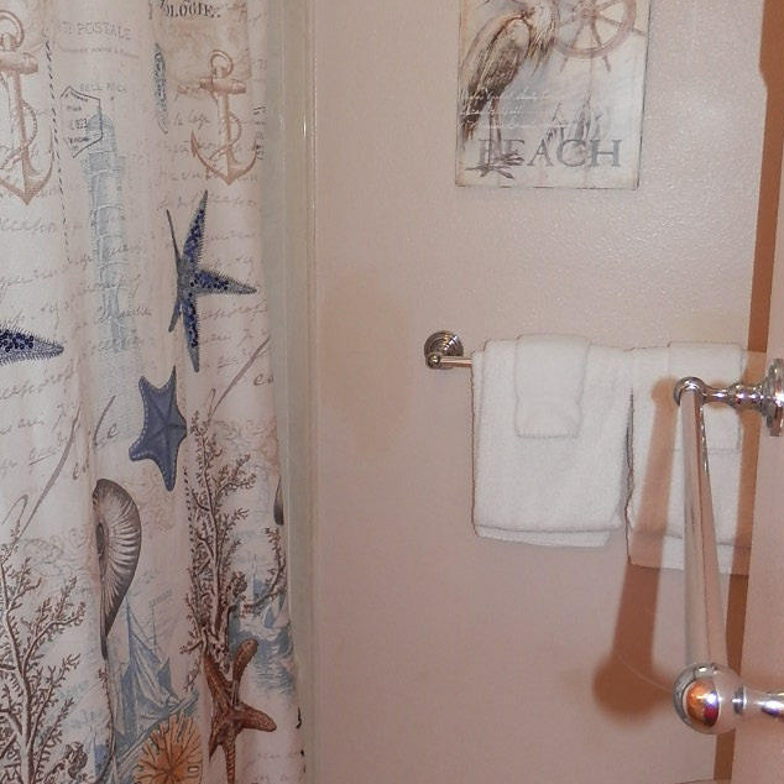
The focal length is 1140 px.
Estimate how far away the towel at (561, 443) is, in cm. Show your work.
Edge pixels: (551, 338), (551, 546)
Real span ≈ 35.8 cm
Span in pixels = 546 − 338 = 208 px
Depth = focal length × real span ÷ span in pixels = 1140 × 35.8 ÷ 208 = 196.2 cm
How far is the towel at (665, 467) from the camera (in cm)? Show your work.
Edge pixels: (695, 345), (681, 571)
Real span ≈ 37.5 cm
Span in pixels = √((695 − 681)² + (571 − 345)²) = 226 px
Depth = focal length × real span ÷ span in pixels = 1140 × 37.5 ÷ 226 = 189.2 cm
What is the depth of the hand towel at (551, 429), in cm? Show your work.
Edge pixels: (551, 338), (551, 546)
Real span ≈ 35.8 cm
Span in pixels = 546 − 338 = 208 px
Depth = focal length × real span ÷ span in pixels = 1140 × 35.8 ÷ 208 = 196.2 cm
